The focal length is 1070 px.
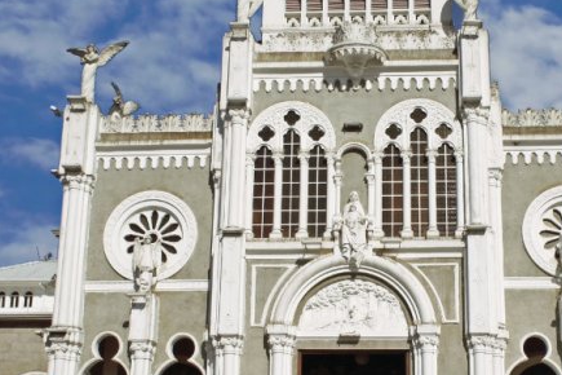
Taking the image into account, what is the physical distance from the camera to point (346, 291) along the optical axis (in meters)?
28.9

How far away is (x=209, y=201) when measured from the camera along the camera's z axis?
30894 mm

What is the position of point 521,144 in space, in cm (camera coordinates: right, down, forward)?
(686, -125, 3015)

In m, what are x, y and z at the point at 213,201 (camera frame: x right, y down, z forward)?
(-1.89, 0.39, 30.79)

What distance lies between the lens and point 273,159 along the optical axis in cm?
3079

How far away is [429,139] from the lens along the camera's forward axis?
3015 cm

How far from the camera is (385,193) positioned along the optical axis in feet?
98.3

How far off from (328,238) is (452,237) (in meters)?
3.40

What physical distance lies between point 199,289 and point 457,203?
755 cm

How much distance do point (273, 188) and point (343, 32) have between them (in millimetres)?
4851

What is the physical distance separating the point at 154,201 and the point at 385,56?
25.7ft

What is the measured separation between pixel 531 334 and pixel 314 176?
7517 millimetres

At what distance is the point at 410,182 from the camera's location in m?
29.8

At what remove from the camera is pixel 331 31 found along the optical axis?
3232 centimetres

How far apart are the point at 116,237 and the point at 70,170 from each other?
7.75ft

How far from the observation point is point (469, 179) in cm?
2917

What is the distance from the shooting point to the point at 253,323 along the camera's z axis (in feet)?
94.6

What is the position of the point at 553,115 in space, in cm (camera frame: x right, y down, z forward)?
(786, -209, 3035)
